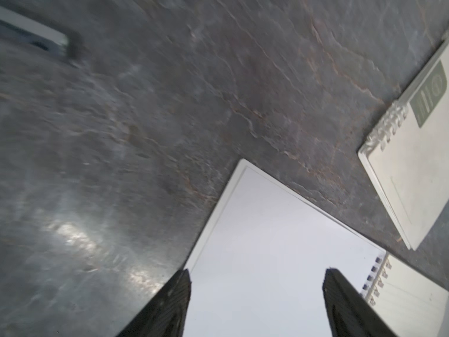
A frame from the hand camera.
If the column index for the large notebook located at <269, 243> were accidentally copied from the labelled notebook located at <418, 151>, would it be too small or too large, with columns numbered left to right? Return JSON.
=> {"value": "too large"}
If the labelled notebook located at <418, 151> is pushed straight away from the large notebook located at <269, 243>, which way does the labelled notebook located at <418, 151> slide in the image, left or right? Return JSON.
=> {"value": "right"}
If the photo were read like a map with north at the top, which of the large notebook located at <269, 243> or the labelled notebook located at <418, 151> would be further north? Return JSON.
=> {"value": "the labelled notebook"}
